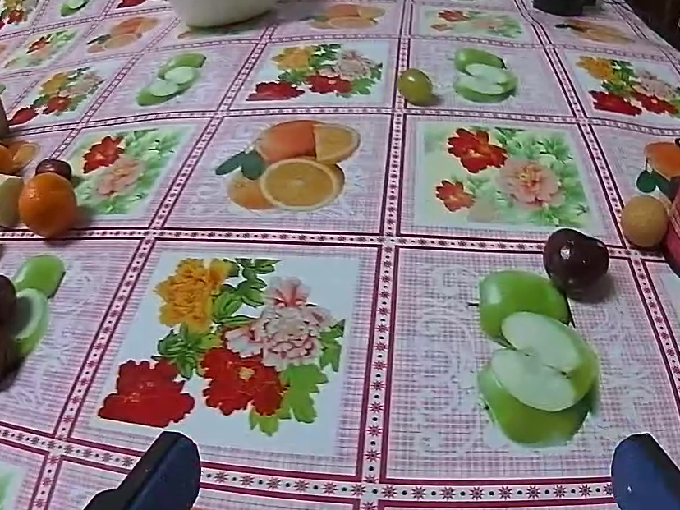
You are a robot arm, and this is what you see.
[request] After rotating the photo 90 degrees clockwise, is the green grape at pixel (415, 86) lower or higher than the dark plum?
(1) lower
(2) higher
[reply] 2
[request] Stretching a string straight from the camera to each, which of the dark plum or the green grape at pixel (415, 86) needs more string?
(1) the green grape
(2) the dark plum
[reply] 1
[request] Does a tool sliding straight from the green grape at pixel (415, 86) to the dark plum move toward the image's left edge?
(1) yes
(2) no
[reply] 2
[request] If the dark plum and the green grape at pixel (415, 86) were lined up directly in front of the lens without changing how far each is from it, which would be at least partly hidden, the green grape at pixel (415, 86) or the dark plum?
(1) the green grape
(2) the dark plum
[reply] 1
